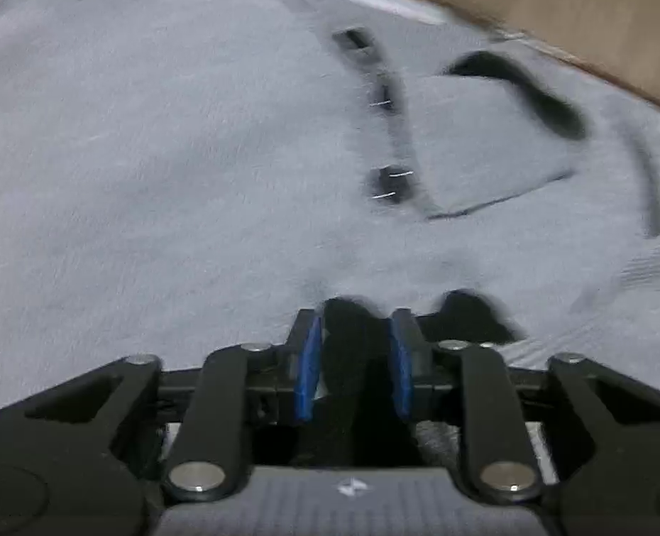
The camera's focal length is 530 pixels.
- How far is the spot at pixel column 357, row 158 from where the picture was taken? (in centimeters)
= 24.6
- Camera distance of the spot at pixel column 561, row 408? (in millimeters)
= 81
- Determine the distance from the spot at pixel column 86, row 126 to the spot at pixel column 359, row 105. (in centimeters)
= 13.3
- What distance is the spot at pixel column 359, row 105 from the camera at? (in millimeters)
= 258
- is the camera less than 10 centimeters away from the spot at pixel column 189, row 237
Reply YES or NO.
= NO
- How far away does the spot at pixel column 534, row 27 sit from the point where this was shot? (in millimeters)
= 444
